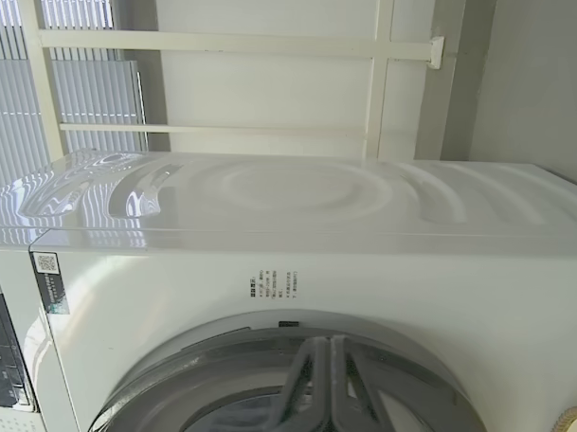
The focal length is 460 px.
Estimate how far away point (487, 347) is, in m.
0.477
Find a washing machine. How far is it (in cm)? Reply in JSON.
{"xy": [136, 279], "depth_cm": 42.9}
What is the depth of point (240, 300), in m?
0.442
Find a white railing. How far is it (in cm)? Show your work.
Pixel: (376, 47)
Opposite edges: (25, 47), (441, 44)
Size in pixels = sqrt((441 - 25)^2 + (47 - 44)^2) = 416 px
Physical size: about 87.3 cm
Distance = focal length * physical size / size in pixels = 460 * 87.3 / 416 = 96.5 cm
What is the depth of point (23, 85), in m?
1.030
